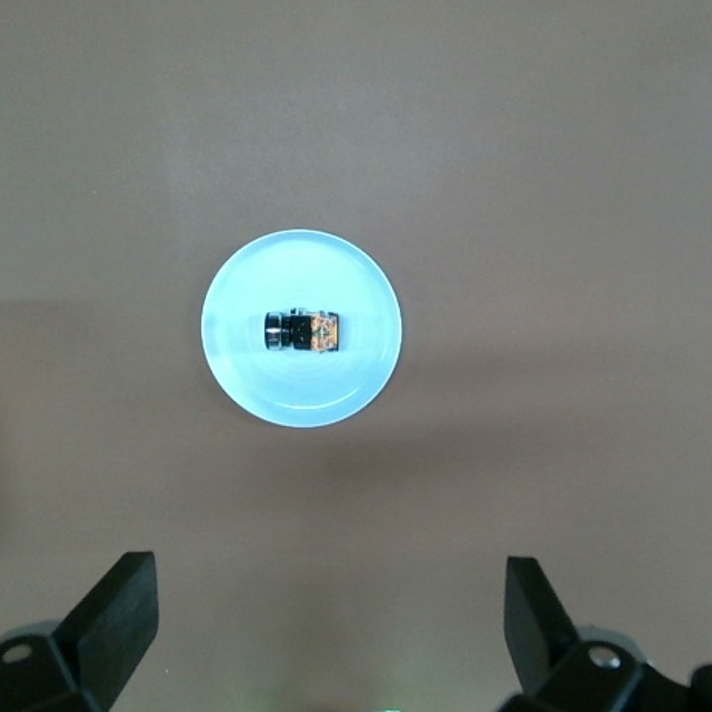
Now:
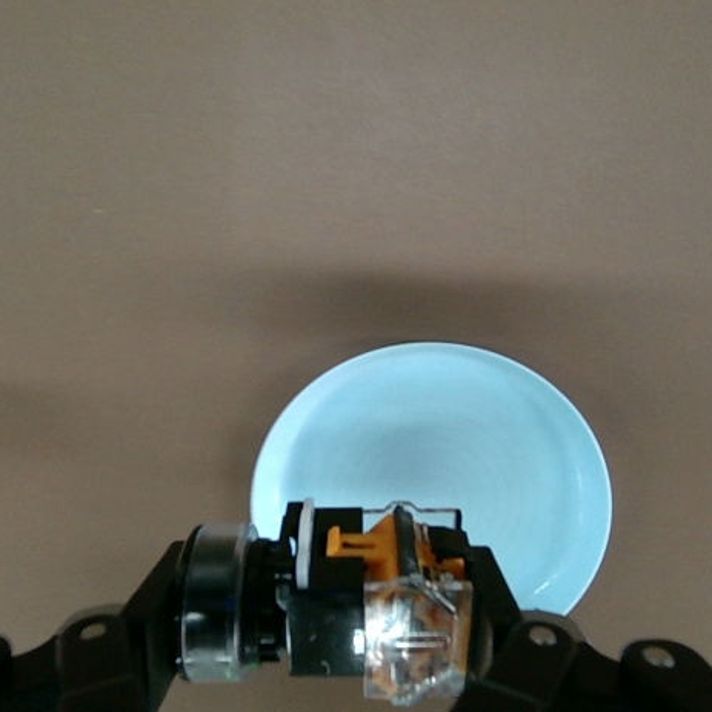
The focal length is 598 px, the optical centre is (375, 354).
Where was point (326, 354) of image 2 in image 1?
[233, 251]
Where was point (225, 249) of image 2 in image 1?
[167, 203]
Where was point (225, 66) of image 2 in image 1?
[152, 105]
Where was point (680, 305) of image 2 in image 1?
[415, 192]
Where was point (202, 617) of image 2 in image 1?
moved
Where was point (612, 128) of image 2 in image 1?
[357, 106]
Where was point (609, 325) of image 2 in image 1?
[380, 209]
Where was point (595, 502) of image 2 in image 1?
[392, 306]
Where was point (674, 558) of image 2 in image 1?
[450, 337]
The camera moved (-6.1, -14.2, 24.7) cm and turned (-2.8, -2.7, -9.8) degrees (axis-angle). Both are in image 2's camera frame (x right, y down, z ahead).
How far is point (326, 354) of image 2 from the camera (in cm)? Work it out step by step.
In image 1: (233, 251)
Lens distortion: small
Corrected for the turn = (233, 251) rotated by (2.8, 2.7, 9.8) degrees = (283, 201)
Parallax in y = 201 - 354 = -153 px
Pixels from centre = 201 - 354 = -153 px
Depth = (focal length * move down - pixels from centre * move ahead) / parallax = (598 * (-14.2) - (-153) * 24.7) / (-153) = (-8491.6 - (-3779.1)) / (-153) = -4712.5 / (-153) = 30.8 cm
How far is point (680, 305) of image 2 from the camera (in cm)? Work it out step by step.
In image 1: (415, 192)
Lens distortion: small
Corrected for the turn = (415, 192) rotated by (2.8, 2.7, 9.8) degrees = (474, 171)
Parallax in x = 474 - 680 = -206 px
Pixels from centre = 474 - 375 = 99 px
Depth = (focal length * move right - pixels from centre * move ahead) / parallax = (598 * (-6.1) - 99 * 24.7) / (-206) = (-3647.8 - 2445.3) / (-206) = -6093.1 / (-206) = 29.6 cm
